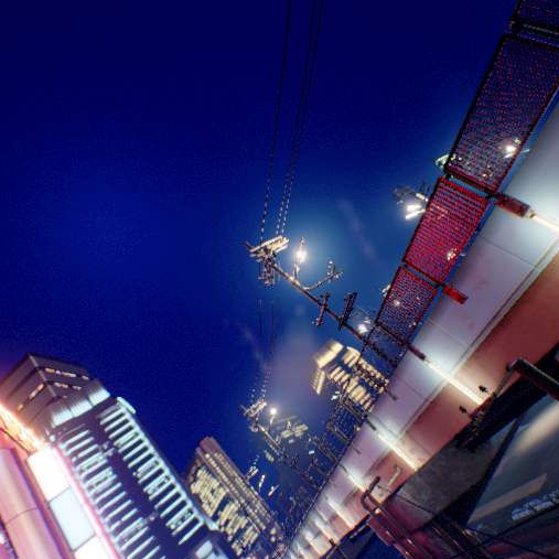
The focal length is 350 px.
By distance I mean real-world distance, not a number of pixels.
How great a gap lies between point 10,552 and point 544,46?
2708 centimetres

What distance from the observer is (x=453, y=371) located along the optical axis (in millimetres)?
9417

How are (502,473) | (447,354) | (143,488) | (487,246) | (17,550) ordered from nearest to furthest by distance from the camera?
(487,246), (447,354), (17,550), (502,473), (143,488)

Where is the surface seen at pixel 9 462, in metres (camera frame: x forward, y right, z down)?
(21.46, -16.00, 11.01)

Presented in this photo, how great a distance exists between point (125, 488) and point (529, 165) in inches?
3181

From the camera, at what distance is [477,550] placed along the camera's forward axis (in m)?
12.4

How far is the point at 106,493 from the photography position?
65.9m

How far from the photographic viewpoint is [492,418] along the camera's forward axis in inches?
505

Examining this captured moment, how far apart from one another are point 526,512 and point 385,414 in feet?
77.0

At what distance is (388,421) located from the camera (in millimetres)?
12590

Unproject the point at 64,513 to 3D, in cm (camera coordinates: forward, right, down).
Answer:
(2092, -1263, 1391)

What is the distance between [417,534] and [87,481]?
242 ft

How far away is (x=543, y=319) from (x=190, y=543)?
243 ft

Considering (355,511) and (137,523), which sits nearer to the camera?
(355,511)

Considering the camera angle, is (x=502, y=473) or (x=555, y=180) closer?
(x=555, y=180)

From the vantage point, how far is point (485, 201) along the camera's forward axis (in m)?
6.88

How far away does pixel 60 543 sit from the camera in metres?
19.2

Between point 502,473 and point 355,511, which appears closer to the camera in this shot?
point 355,511

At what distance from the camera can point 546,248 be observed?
6.53m

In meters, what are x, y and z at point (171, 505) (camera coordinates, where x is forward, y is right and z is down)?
(64.98, -19.97, 42.51)

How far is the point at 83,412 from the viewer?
3016 inches

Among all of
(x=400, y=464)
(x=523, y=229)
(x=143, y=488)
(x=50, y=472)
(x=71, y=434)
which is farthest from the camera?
(x=71, y=434)

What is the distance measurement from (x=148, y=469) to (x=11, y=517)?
5703 centimetres
